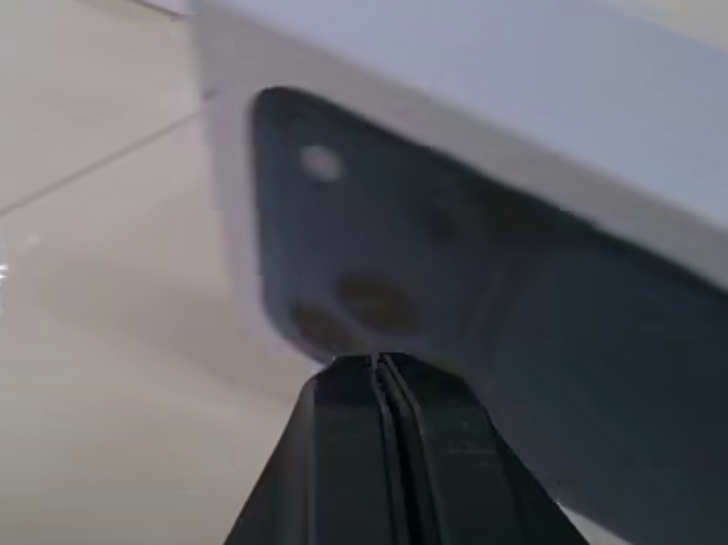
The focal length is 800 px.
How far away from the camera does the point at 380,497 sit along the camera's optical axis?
0.07 metres

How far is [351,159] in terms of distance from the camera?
0.395 feet

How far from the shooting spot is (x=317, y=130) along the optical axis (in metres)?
0.12

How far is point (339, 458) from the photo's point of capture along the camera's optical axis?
0.07 metres

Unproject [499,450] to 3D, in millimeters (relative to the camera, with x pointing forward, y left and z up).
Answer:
(72, -12, -16)

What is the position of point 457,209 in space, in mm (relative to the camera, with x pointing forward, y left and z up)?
(116, -13, 9)

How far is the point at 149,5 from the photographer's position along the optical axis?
452 mm

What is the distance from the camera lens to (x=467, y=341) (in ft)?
0.42

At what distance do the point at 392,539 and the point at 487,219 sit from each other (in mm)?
61

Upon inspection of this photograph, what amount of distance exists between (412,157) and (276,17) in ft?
0.09

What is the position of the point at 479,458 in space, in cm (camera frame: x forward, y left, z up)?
(7.0, -1.0, -1.6)

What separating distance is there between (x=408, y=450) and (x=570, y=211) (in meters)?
0.05

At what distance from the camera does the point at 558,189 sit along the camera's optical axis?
0.343ft

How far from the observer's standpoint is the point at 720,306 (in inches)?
4.04

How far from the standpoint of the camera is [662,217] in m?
0.10
